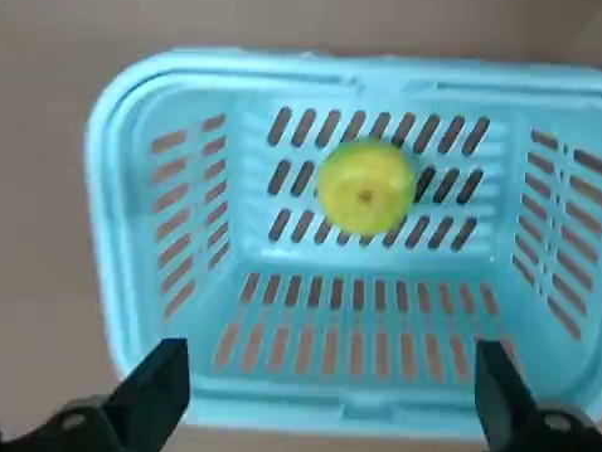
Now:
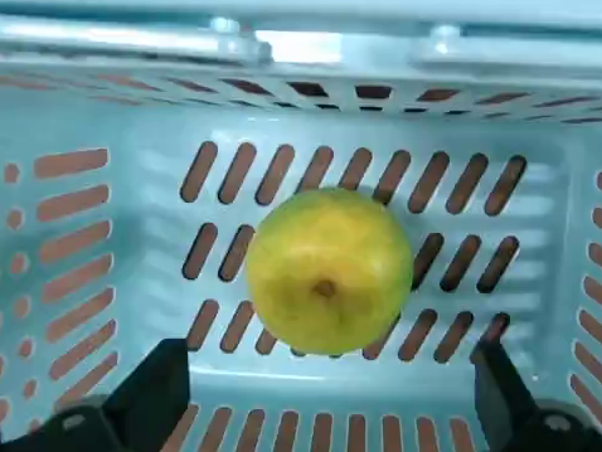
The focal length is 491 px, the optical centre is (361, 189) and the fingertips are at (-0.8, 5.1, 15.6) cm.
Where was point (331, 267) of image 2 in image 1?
[369, 185]
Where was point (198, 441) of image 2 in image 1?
[284, 295]
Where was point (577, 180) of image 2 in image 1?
[520, 133]
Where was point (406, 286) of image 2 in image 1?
[411, 199]
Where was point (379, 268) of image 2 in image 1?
[396, 186]
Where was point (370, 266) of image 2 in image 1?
[391, 185]
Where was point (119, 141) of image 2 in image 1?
[232, 107]
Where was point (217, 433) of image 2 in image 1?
[294, 291]
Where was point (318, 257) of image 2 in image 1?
[361, 179]
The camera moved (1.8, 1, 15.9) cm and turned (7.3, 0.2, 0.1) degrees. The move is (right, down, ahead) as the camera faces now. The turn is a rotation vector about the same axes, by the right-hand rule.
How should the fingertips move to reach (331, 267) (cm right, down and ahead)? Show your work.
Same point in image 1: (369, 185)
Lens distortion: small
Without the rotation = (369, 185) rotated by (-7.3, -0.2, -0.1) degrees = (367, 248)
Shift in x = 367 - 331 = 36 px
Pixels from centre = 367 - 361 = 6 px
Depth = (focal length · move right - pixels from centre · move ahead) / shift = (491 · 1.8 - 6 · 15.9) / 36 = (883.8 - 95.4) / 36 = 788.4 / 36 = 21.9 cm
Right of the camera = (x - centre x) · depth / focal length = (331 - 361) · 21.9 / 491 = -1.3 cm
Down from the camera = (y - centre y) · depth / focal length = (267 - 189) · 21.9 / 491 = 3.5 cm
From the fingertips = (right, down, depth) - fingertips = (-1.3, 3.5, 21.9) - (-0.8, 5.1, 15.6) = (-0.5, -1.6, 6.3) cm
Is that point where the fingertips would close? no
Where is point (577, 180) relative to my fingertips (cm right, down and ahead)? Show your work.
Same point in image 1: (520, 133)
Lens distortion: small
Without the rotation = (520, 133) rotated by (-7.3, -0.2, -0.1) degrees = (517, 196)
Shift in x = 517 - 577 = -60 px
Pixels from centre = 517 - 361 = 156 px
Depth = (focal length · move right - pixels from centre · move ahead) / shift = (491 · 1.8 - 156 · 15.9) / (-60) = (883.8 - 2480.4) / (-60) = -1596.6 / (-60) = 26.6 cm
Right of the camera ≈ 11.9 cm
Down from the camera ≈ -0.5 cm
From the fingertips = (right, down, depth) - fingertips = (11.9, -0.5, 26.6) - (-0.8, 5.1, 15.6) = (12.7, -5.6, 11.0) cm
Is that point where the fingertips would close? no
